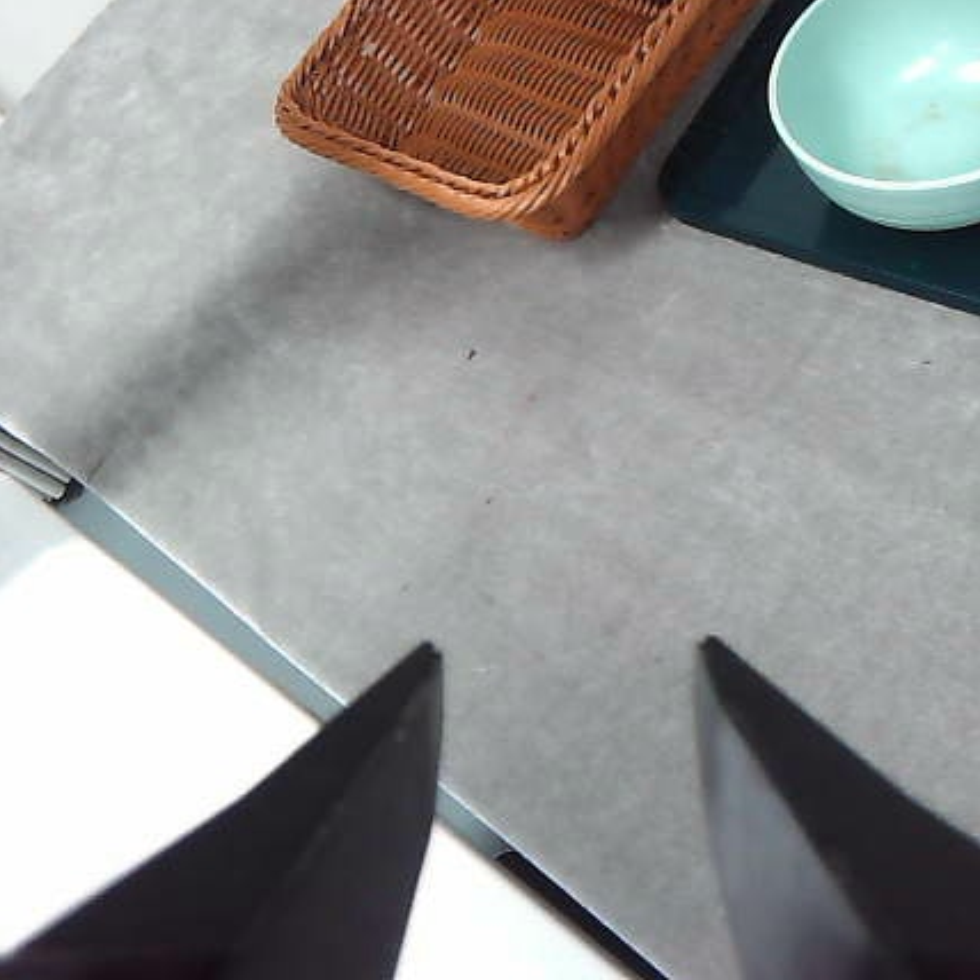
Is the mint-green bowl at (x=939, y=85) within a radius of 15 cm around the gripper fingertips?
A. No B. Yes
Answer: A
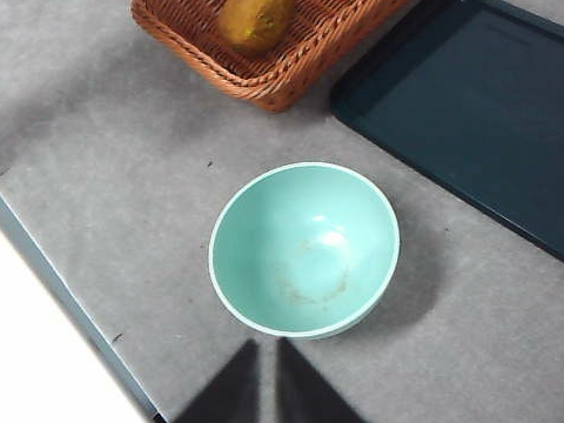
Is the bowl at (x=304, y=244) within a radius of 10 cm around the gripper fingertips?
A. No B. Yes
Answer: A
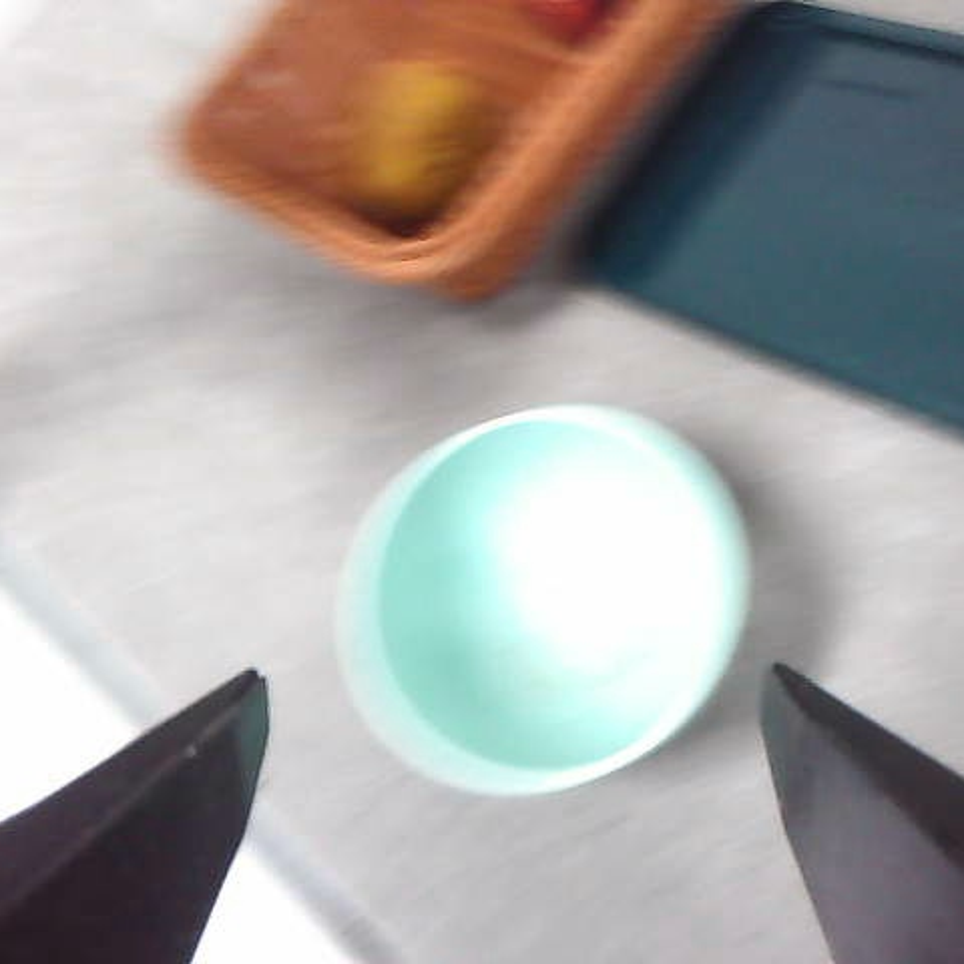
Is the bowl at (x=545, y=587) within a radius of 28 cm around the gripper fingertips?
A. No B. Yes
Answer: B
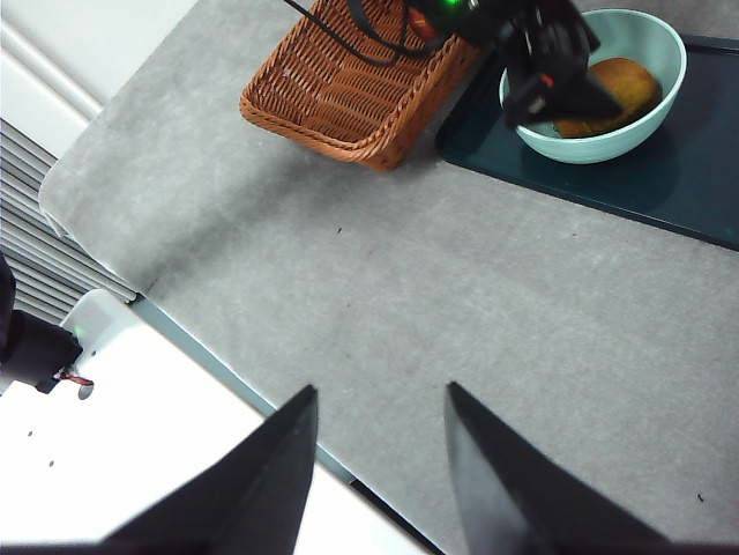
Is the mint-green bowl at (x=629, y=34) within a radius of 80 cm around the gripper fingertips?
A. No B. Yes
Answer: B
